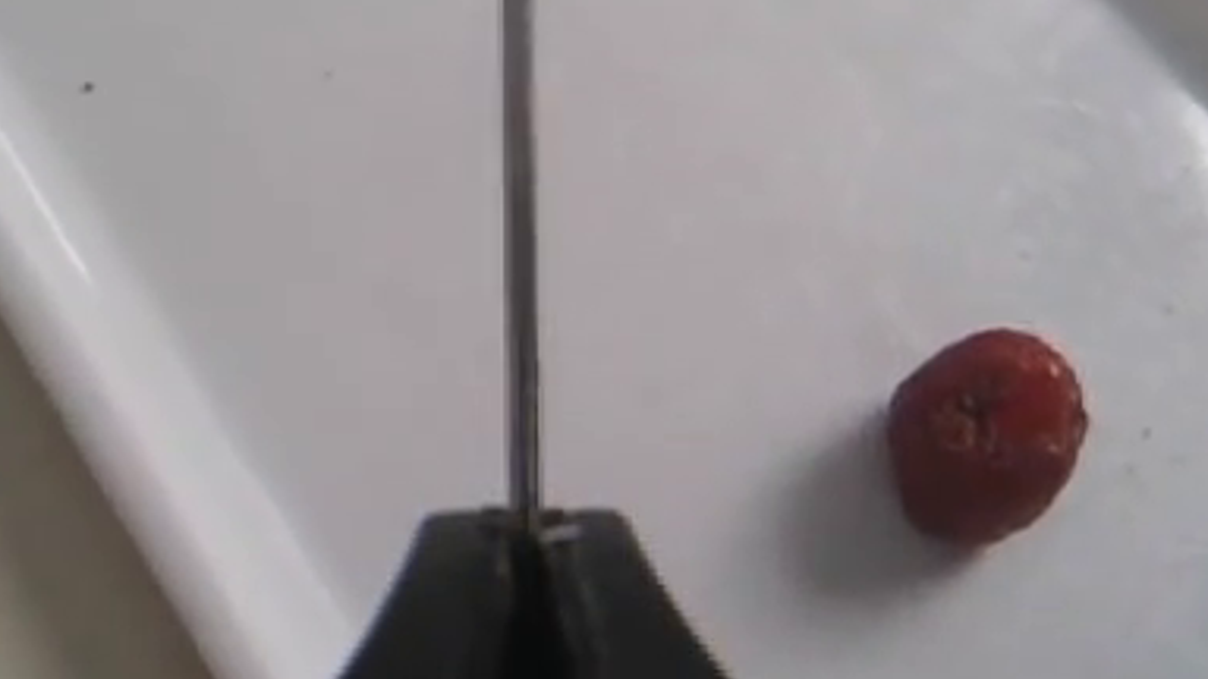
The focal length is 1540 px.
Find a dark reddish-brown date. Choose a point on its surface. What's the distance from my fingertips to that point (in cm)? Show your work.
Where the fingertips would meet: pixel (527, 625), depth ≈ 12.0 cm
Dark reddish-brown date: pixel (986, 432), depth ≈ 19.7 cm
Ahead = object depth − fingertip depth = 19.7 − 12.0 = 7.7 cm
Right of the fingertips ≈ 5.9 cm
Down from the fingertips ≈ -0.4 cm
Distance = √(ahead² + right² + down²) = √(7.7² + 5.9² + (-0.4)²) = 9.7 cm
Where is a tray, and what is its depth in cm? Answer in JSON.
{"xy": [901, 80], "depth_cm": 24.8}
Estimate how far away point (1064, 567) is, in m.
0.210
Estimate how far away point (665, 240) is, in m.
0.229
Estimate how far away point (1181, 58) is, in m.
0.255
